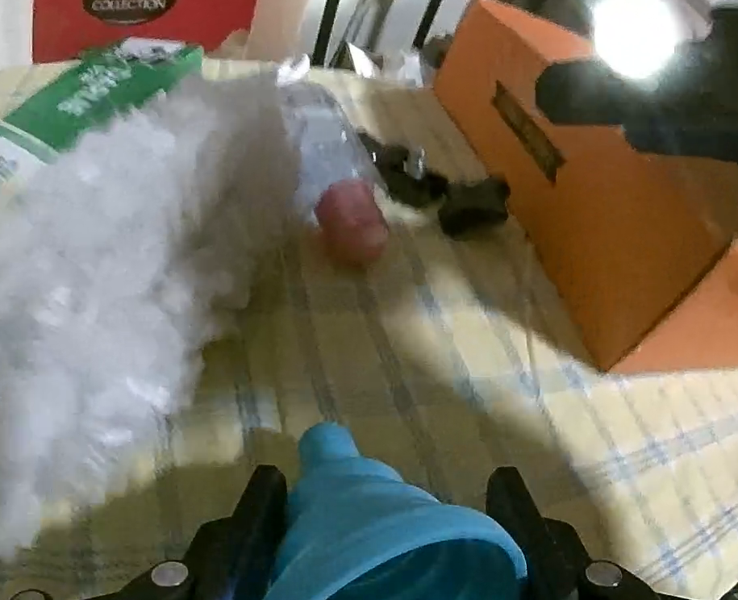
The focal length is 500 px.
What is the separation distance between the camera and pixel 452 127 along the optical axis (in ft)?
1.155

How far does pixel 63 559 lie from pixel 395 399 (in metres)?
0.124

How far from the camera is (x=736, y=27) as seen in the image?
0.061 meters

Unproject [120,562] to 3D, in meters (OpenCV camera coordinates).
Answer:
(-0.069, 0.070, 0.111)

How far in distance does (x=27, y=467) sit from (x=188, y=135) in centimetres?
9.3

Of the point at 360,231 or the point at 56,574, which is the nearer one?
the point at 56,574

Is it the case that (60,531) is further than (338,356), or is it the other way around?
(338,356)

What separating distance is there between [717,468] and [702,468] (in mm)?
16

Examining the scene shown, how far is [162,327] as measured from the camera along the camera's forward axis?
0.347ft

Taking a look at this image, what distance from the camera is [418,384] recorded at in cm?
18.4

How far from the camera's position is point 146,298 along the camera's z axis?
10.4 centimetres

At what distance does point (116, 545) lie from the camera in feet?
0.372

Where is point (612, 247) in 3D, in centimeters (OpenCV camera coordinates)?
(11.3, -2.7, 21.2)

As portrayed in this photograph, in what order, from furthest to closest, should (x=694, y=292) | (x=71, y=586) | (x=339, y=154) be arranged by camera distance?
1. (x=339, y=154)
2. (x=694, y=292)
3. (x=71, y=586)

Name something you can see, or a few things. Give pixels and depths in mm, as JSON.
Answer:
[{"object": "table", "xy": [671, 431], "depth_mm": 208}]

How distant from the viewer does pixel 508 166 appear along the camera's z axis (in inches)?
11.56

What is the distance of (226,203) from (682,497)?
22.1 cm

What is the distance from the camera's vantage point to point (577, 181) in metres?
0.231
